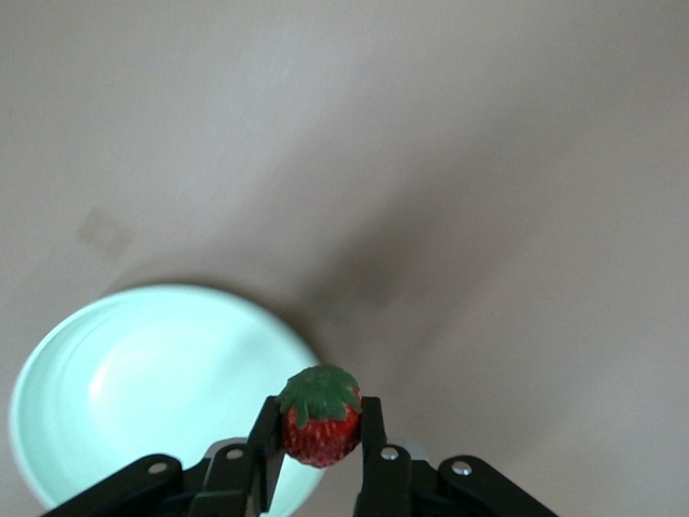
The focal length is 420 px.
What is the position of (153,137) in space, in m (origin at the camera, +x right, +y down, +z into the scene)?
(-0.115, -0.075, 0.246)

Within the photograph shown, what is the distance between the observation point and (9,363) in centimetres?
27.3

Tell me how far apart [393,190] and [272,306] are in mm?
109

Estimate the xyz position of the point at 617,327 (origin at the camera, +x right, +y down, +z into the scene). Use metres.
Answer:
(0.197, 0.047, 0.302)

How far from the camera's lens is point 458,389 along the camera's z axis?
0.994 ft

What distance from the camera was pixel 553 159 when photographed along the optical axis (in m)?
0.269

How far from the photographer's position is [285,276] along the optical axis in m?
0.272

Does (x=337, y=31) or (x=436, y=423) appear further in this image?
(x=436, y=423)

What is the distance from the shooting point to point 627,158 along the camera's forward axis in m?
0.273

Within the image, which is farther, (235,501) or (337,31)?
(337,31)

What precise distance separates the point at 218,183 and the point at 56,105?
99mm

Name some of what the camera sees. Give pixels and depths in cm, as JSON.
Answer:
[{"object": "plate", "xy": [141, 377], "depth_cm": 27.6}, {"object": "red strawberry", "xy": [320, 422], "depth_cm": 14.0}]

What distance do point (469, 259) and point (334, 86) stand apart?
140 millimetres

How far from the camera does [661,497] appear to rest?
34.2 centimetres

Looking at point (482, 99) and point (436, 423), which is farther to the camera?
point (436, 423)

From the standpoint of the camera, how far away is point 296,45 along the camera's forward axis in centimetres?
24.1

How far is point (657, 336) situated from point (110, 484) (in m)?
0.353

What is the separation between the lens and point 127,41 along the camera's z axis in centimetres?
23.3
